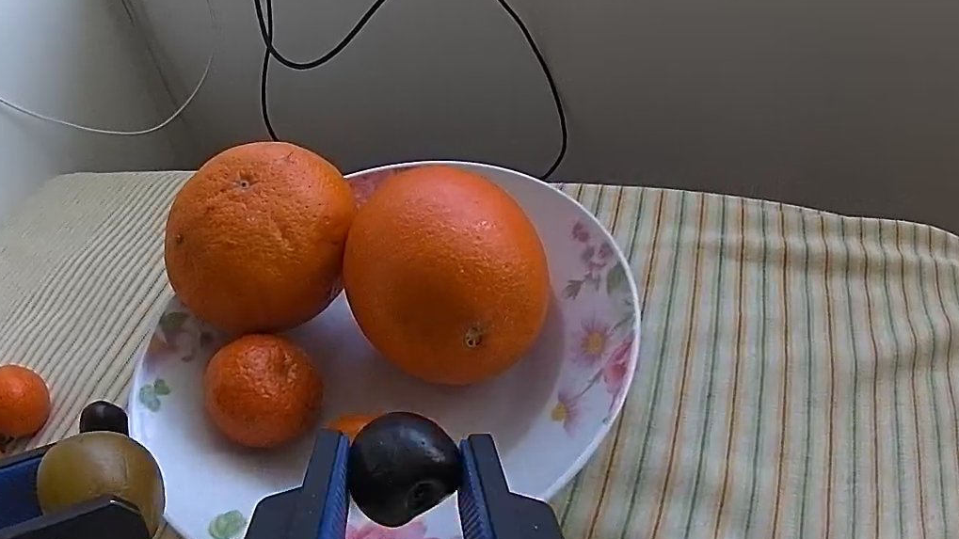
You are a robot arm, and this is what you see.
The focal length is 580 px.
Question: If the arm adds an item to the right end of the row formed by the large orange at (448, 276) and the yellow-green fruit at (82, 467), which one does it go next to, the yellow-green fruit at (82, 467) or the large orange at (448, 276)?
Answer: the large orange

Question: To slip past the striped cloth at (793, 386) without contact, should the gripper travel along the left or right part of the frame?
Answer: left

Question: If the picture were reflected across its vertical centre line, is the yellow-green fruit at (82, 467) then to the left or right of the large orange at (448, 276)?
Answer: right

